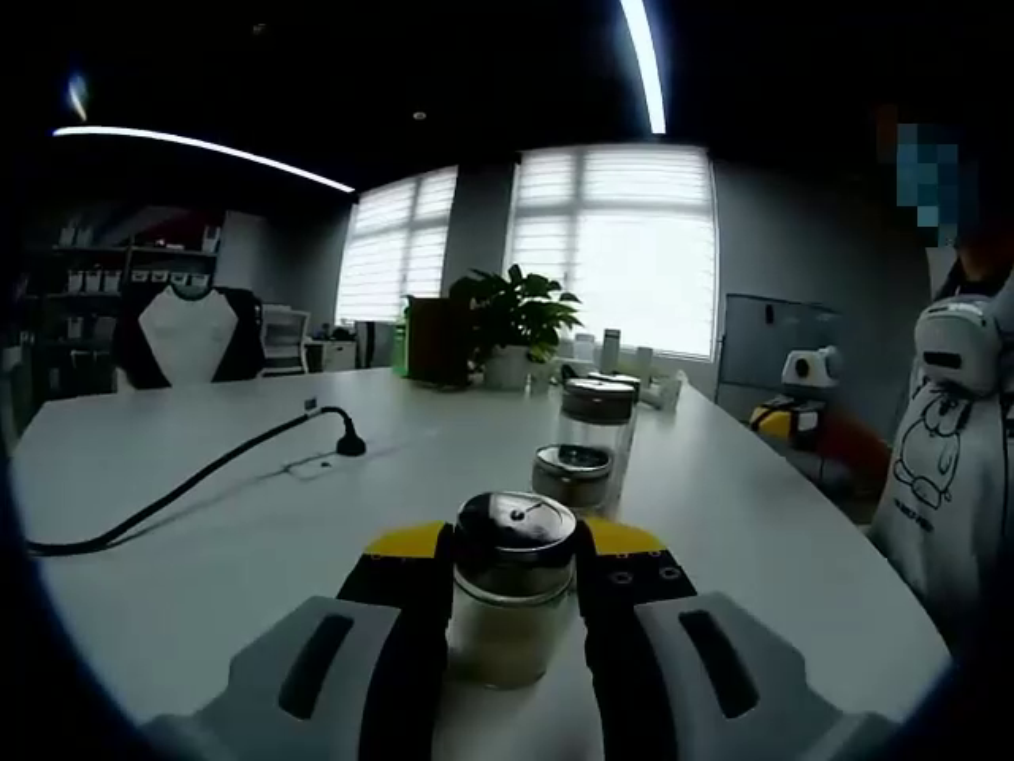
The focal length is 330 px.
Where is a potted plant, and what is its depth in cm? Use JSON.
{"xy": [523, 309], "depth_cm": 94.7}
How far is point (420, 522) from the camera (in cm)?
24.4
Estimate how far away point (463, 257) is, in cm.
292.6
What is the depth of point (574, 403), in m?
0.237
